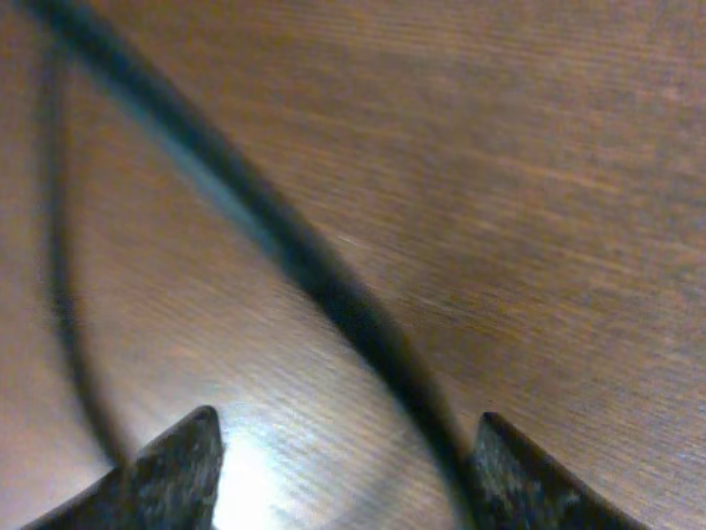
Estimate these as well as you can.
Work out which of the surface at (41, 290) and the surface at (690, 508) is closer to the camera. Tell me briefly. The surface at (690, 508), I think.
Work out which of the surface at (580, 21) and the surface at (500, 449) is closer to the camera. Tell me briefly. The surface at (500, 449), I think.
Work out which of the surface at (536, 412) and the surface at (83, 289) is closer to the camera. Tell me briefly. The surface at (536, 412), I think.
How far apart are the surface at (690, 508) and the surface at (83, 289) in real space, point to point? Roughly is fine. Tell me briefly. Somewhere around 181 millimeters.
